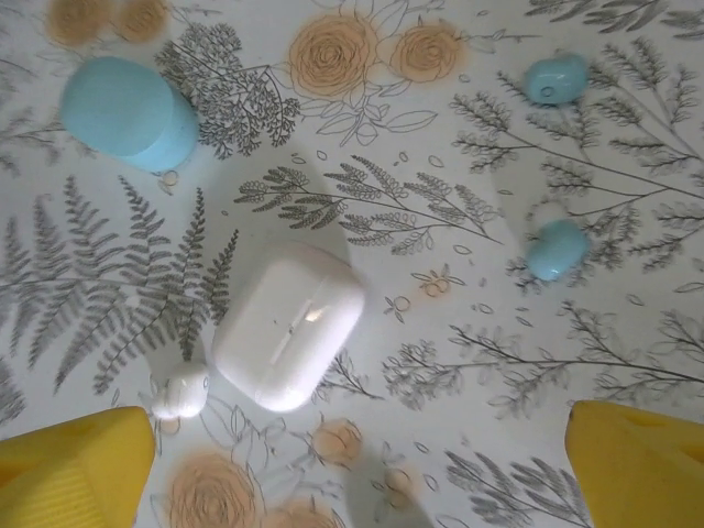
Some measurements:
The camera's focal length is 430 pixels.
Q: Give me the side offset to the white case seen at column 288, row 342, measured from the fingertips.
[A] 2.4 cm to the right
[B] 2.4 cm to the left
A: [B]
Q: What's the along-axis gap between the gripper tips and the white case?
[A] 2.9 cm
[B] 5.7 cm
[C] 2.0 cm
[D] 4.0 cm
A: [B]
